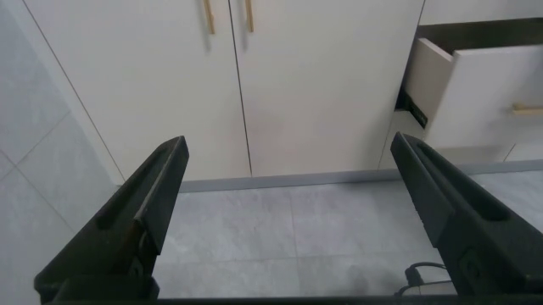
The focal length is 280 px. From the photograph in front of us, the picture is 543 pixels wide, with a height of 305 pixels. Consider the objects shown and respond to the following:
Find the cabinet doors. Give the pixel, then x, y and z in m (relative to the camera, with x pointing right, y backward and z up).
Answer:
[246,85], at (-0.061, -0.679, 0.174)

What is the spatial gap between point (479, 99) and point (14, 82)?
95.9 centimetres

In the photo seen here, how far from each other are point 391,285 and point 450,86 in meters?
0.525

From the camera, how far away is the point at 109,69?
2.046ft

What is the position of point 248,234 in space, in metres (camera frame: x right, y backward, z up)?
(-0.072, -0.862, -0.247)

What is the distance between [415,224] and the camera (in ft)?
2.838

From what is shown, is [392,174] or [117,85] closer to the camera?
[117,85]

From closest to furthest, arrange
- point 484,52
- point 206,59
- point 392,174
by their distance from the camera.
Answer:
point 484,52 < point 206,59 < point 392,174

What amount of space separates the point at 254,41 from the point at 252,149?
12.41 inches

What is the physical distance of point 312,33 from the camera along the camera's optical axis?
0.606 meters

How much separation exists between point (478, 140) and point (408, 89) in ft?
0.673

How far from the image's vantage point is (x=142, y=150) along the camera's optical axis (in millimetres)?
785

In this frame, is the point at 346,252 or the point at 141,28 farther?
the point at 346,252

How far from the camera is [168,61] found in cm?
62.4

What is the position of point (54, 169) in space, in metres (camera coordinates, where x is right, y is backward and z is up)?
(-0.500, -0.626, -0.033)

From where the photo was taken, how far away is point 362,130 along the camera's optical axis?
2.610 ft

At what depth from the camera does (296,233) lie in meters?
0.860

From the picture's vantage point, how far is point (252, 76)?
2.180 feet
